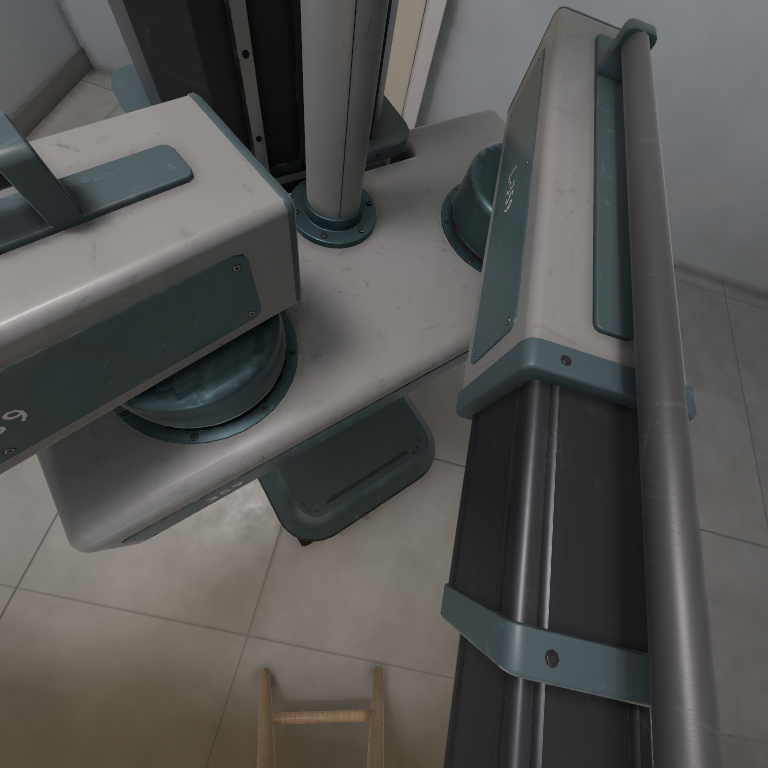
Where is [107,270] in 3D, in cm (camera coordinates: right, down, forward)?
(-10.6, -4.3, 13.2)

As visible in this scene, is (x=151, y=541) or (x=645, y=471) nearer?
(x=645, y=471)

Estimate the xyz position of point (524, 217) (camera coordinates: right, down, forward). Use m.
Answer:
(0.084, -0.100, 0.206)

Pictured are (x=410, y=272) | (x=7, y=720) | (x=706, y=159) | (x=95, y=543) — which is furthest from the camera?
(x=706, y=159)

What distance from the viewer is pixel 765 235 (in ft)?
5.074

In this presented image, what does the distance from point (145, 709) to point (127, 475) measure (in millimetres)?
1044

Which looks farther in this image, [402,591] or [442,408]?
[442,408]

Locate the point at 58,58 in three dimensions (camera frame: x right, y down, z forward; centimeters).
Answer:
(-131.0, -131.0, 138.8)

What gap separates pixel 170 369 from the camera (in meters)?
0.196

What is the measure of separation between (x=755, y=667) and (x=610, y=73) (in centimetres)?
184.3

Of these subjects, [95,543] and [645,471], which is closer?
[645,471]

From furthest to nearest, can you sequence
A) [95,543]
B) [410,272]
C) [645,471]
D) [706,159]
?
[706,159], [410,272], [95,543], [645,471]

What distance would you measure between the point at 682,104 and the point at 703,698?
5.921 ft

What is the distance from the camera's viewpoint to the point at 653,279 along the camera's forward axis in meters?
0.145

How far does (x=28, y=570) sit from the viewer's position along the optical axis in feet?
2.964

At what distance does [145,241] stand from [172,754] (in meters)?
1.253

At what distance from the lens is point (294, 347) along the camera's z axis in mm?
296

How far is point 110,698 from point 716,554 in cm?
195.2

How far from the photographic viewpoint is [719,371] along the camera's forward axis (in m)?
1.586

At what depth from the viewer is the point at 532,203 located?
203 mm

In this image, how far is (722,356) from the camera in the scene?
162.2cm

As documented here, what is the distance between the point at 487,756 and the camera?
0.126 meters

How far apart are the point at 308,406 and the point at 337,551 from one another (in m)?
0.915
